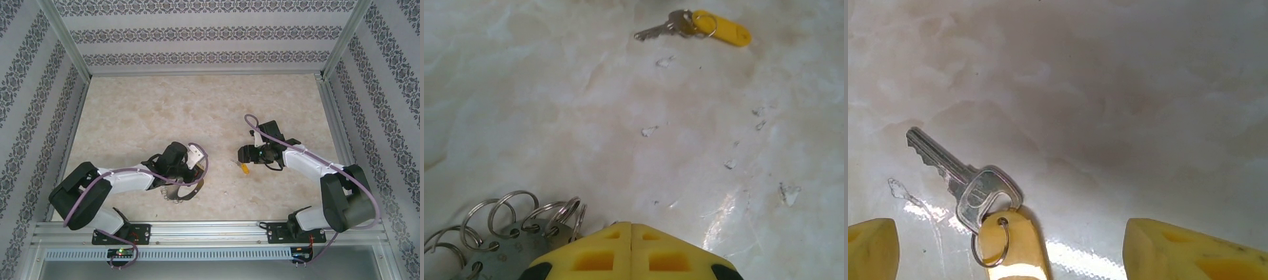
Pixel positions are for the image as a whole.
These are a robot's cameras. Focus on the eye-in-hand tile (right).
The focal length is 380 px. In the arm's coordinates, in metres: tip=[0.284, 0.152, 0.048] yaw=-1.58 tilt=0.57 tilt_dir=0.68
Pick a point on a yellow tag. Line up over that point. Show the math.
Yellow tag: at (1023, 277)
Spot straight below the gripper: (1053, 194)
Error right in the image ~ -0.010 m
Error up in the image ~ -0.029 m
Image right, in the arm's axes = (cos(yaw), sin(yaw)) = (cos(-1.58), sin(-1.58)) = (-0.009, -1.000)
Image up, in the arm's axes = (-sin(yaw), cos(yaw)) = (1.000, -0.009)
Move = error right * image right + error up * image up = -0.010 * (-0.009, -1.000) + (-0.029) * (1.000, -0.009) = (-0.029, 0.010) m
Goal = tip + move = (0.284, 0.152) + (-0.029, 0.010) = (0.255, 0.162) m
Distance to move = sqrt((-0.029)**2 + 0.010**2) = 0.031 m
Lined up before the move (within 0.02 m)? 0.031 >= 0.02, so no
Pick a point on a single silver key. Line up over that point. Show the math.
Single silver key: at (954, 171)
Spot straight below the gripper: (1053, 194)
Error right in the image ~ -0.039 m
Error up in the image ~ 0.006 m
Image right, in the arm's axes = (cos(yaw), sin(yaw)) = (cos(-1.58), sin(-1.58)) = (-0.009, -1.000)
Image up, in the arm's axes = (-sin(yaw), cos(yaw)) = (1.000, -0.009)
Move = error right * image right + error up * image up = -0.039 * (-0.009, -1.000) + 0.006 * (1.000, -0.009) = (0.006, 0.039) m
Goal = tip + move = (0.284, 0.152) + (0.006, 0.039) = (0.290, 0.191) m
Distance to move = sqrt(0.006**2 + 0.039**2) = 0.039 m
Lined up before the move (within 0.02 m)? 0.039 >= 0.02, so no
